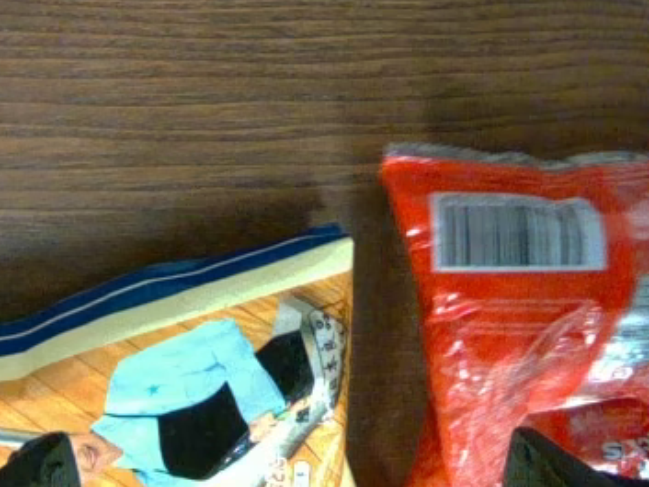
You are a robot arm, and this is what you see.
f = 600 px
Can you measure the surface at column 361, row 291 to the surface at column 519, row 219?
Around 5.8 centimeters

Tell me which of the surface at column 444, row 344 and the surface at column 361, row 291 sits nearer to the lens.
The surface at column 444, row 344

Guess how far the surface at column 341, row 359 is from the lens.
Around 17.2 centimeters

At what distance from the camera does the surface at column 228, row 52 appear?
Around 16.9 centimeters

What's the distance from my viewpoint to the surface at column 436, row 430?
Around 18.1 centimeters

